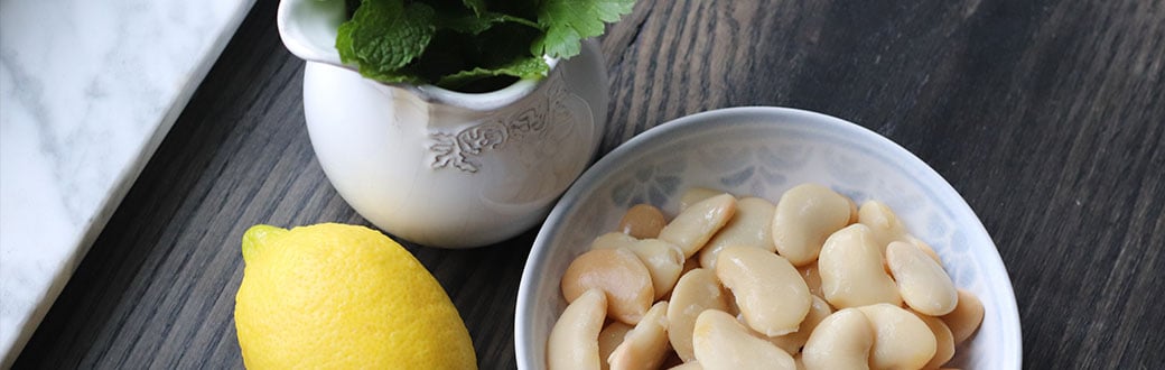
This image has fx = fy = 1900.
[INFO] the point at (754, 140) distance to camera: 500 millimeters
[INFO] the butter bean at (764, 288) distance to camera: 463 millimeters
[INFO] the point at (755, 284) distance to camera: 464 millimeters
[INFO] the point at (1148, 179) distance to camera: 519 millimeters
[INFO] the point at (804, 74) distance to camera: 530 millimeters
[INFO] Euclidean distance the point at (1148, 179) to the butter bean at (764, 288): 126 millimeters
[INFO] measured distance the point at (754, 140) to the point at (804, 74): 40 millimeters
